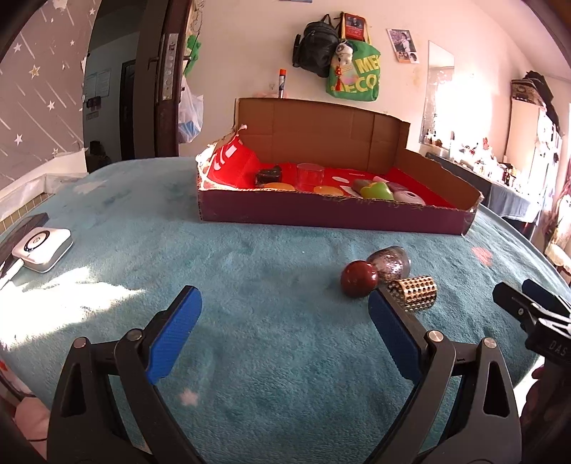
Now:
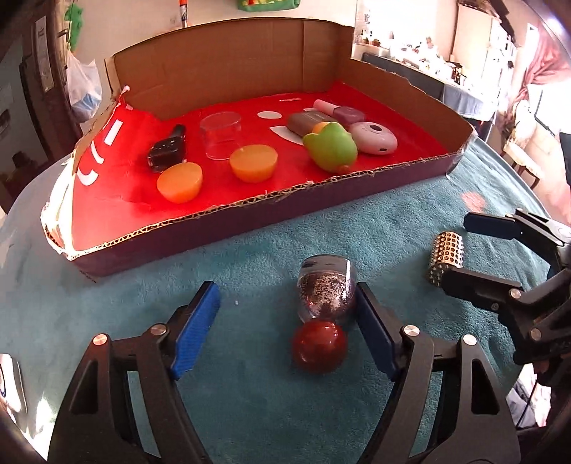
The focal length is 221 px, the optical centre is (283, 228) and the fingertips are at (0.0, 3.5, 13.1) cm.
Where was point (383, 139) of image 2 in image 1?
[414, 200]
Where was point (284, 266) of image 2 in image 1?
[336, 245]
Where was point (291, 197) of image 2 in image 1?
[347, 201]
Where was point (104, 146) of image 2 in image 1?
[224, 155]
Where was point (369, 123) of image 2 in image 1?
[408, 191]
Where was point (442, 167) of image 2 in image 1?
[457, 225]
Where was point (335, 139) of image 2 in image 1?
[380, 190]
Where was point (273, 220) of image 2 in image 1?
[334, 224]
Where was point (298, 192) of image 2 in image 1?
[352, 200]
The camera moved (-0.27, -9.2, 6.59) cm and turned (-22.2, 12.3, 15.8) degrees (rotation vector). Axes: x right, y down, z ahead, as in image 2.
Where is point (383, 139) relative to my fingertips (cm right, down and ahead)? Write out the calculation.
Same point in image 1: (414, 200)
Lens distortion: noticeable, but triangulation still works here
With the camera's turn undone = (414, 200) rotated by (22.2, -12.3, -15.8) degrees = (347, 80)
Parallax in y = 80 - 139 = -59 px
Pixels from centre = 80 - 228 = -148 px
Depth = (focal length * move down - pixels from centre * move ahead) / parallax = (221 * (-9.2) - (-148) * 6.59) / (-59) = (-2033.2 - (-975.32)) / (-59) = -1057.88 / (-59) = 17.9 cm
Right of the camera ~ 9.3 cm
Down from the camera ~ -8.3 cm
Offset = (right, down, depth) - fingertips = (9.3, -8.3, 17.9) - (0.0, 3.5, 13.1) = (9.3, -11.8, 4.8) cm
Between the fingers? no
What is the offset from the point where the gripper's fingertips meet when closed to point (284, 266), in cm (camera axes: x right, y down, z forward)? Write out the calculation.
Same point in image 1: (336, 245)
Lens distortion: small
With the camera's turn undone = (336, 245) rotated by (22.2, -12.3, -15.8) degrees = (280, 149)
Parallax in y = 149 - 266 = -117 px
Pixels from centre = 149 - 228 = -79 px
Depth = (focal length * move down - pixels from centre * move ahead) / parallax = (221 * (-9.2) - (-79) * 6.59) / (-117) = (-2033.2 - (-520.61)) / (-117) = -1512.59 / (-117) = 12.9 cm
Right of the camera = (x - centre x) * depth / focal length = (284 - 283) * 12.9 / 221 = 0.1 cm
Down from the camera = (y - centre y) * depth / focal length = (266 - 228) * 12.9 / 221 = 2.2 cm
Offset = (right, down, depth) - fingertips = (0.1, 2.2, 12.9) - (0.0, 3.5, 13.1) = (0.1, -1.3, -0.2) cm
Between the fingers? maybe
